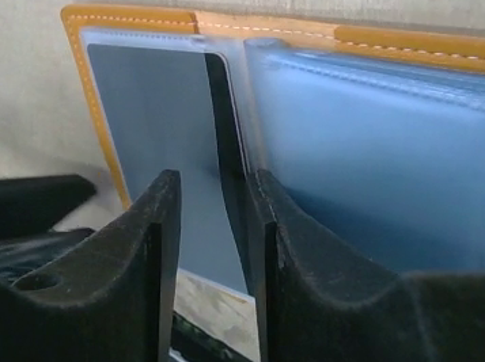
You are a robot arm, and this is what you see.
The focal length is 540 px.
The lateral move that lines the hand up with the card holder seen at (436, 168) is 1.8 inches to the right.
